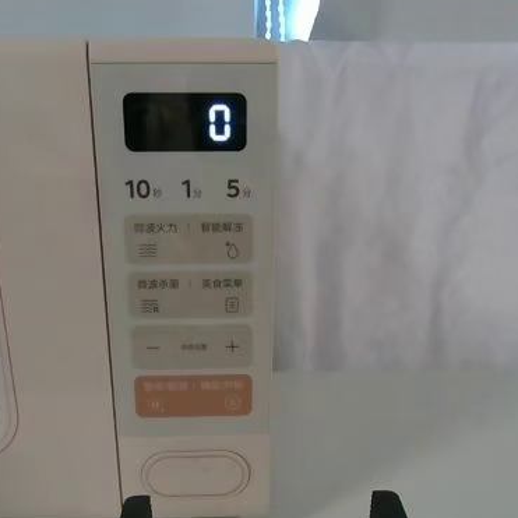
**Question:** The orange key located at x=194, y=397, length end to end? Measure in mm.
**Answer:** 58 mm or so.

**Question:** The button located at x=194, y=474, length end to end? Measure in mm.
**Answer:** 57 mm or so.

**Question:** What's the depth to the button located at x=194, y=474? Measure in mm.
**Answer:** Estimated at 293 mm.

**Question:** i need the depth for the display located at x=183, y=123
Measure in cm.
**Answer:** Approximately 23.5 cm.

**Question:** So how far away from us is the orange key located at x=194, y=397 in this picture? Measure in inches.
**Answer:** It's 10.9 in away.

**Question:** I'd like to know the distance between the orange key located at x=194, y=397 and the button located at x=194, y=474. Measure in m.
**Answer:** I get 0.045 m.

